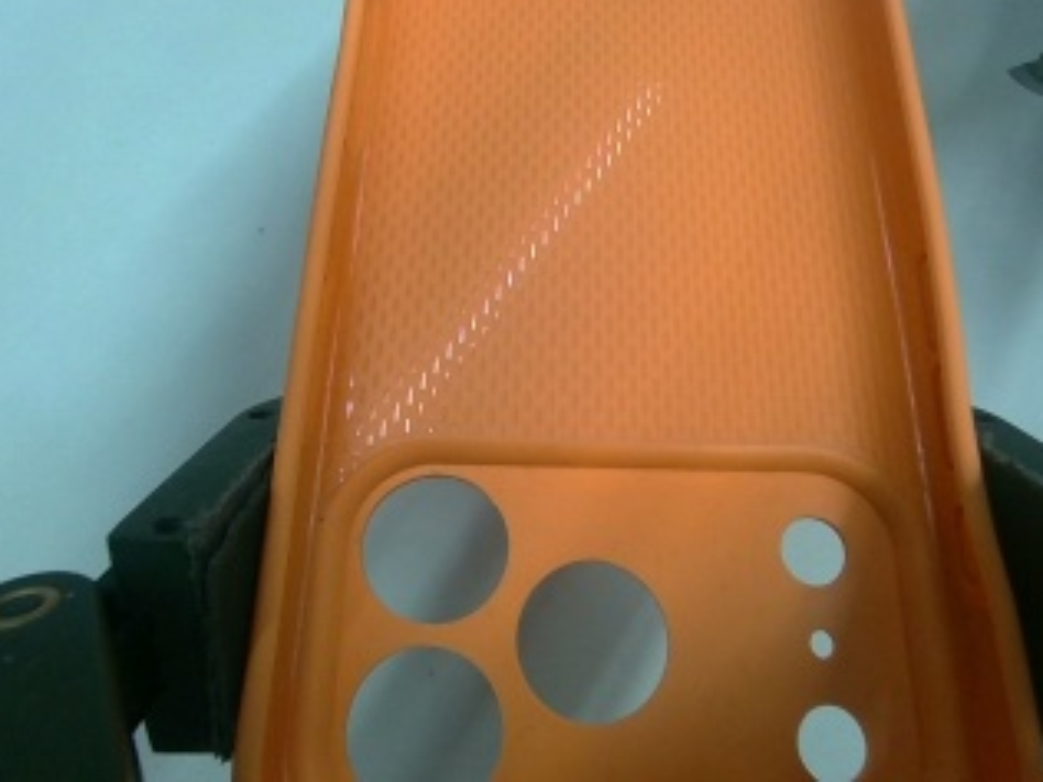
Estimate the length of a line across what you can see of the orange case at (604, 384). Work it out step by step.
True size ≈ 7.4 cm
Edge pixels: (288, 384), (965, 384)
Apparent size = 965 - 288 = 677 px
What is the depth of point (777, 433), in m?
0.083
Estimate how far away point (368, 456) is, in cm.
8.0
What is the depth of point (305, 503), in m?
0.075
